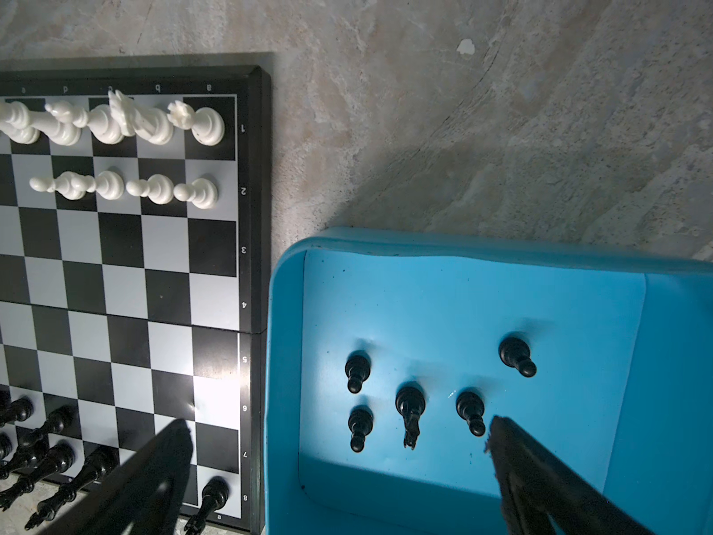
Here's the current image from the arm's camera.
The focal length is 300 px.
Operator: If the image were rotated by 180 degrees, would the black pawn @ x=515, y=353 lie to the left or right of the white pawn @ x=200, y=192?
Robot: left
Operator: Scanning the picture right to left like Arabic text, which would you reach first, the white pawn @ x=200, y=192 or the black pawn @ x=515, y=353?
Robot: the black pawn
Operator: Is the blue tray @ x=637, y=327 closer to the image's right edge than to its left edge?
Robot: yes
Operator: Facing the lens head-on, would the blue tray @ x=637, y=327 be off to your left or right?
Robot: left
